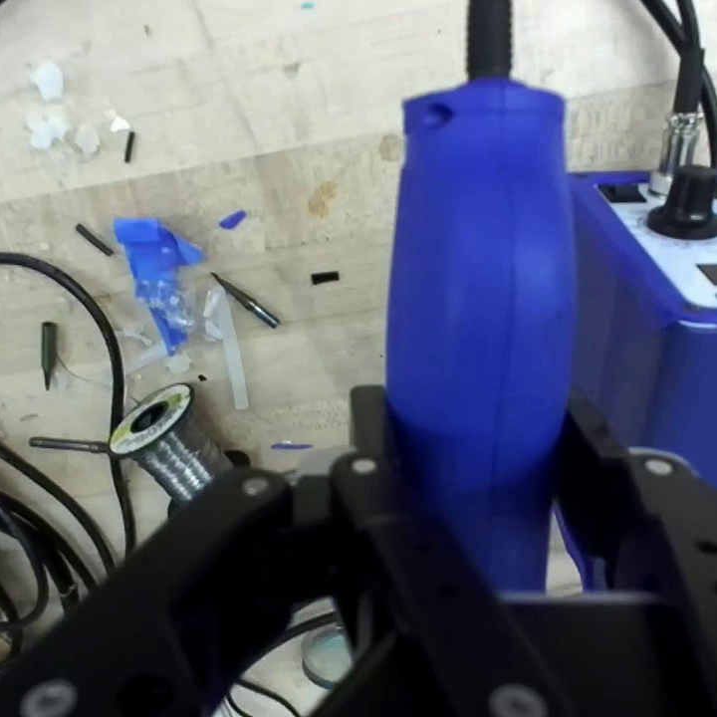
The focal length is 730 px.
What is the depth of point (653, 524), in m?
0.106
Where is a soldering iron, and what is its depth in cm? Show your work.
Position in the image: (482, 290)
Endpoints: (389, 288), (574, 300)
Span in pixels = √((574 − 389)² + (300 − 288)²) = 185 px
True span ≈ 3.6 cm
Depth = focal length × true span / span in pixels = 730 × 3.6 / 185 = 14.2 cm
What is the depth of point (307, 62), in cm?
31.1
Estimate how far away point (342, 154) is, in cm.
33.2
